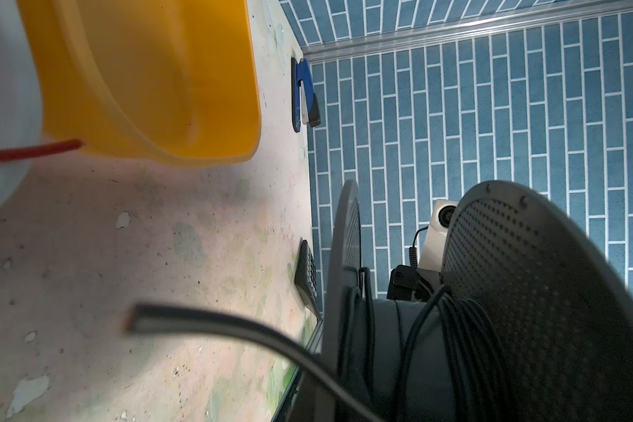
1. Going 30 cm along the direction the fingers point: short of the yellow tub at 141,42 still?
no
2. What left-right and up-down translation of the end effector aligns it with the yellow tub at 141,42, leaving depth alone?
14.1 cm to the left and 11.4 cm up
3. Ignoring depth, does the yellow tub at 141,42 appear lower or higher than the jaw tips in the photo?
higher
